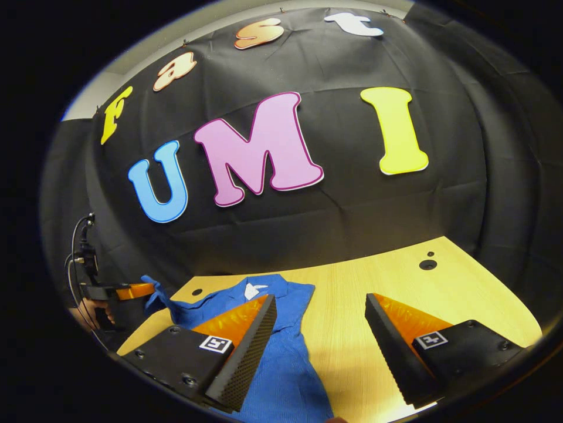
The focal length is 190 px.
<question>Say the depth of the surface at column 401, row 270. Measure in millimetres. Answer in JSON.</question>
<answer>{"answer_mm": 433}</answer>
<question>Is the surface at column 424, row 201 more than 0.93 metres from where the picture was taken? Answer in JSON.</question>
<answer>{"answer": false}</answer>
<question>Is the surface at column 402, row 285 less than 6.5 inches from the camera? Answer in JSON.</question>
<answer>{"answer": false}</answer>
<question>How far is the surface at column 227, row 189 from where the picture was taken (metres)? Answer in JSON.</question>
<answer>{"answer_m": 0.579}</answer>
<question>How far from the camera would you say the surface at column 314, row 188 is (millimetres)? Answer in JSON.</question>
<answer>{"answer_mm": 514}</answer>
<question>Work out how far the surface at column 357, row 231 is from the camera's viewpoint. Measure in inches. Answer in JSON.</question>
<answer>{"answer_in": 21.4}</answer>
